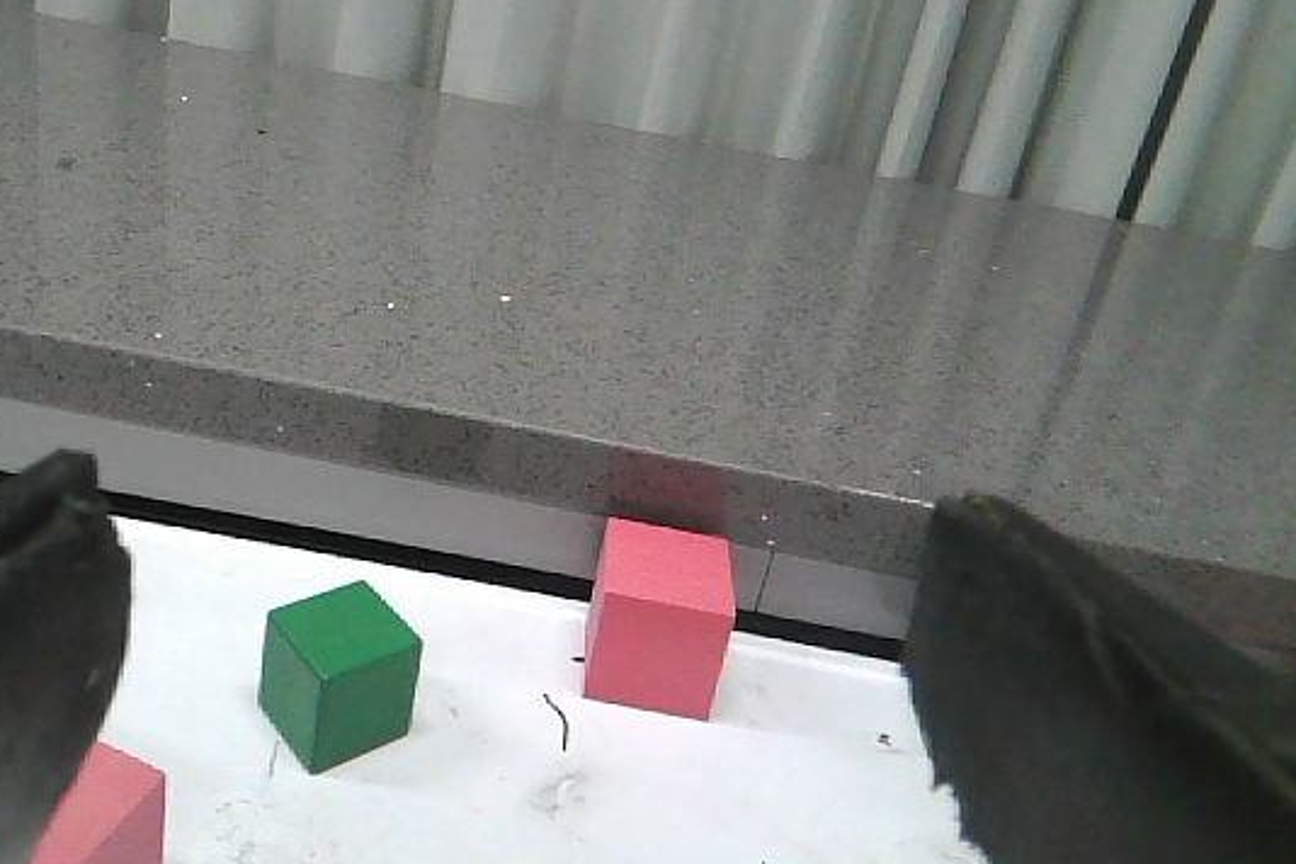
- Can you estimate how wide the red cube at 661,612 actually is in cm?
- About 6.1 cm
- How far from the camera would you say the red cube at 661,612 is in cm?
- About 52.8 cm
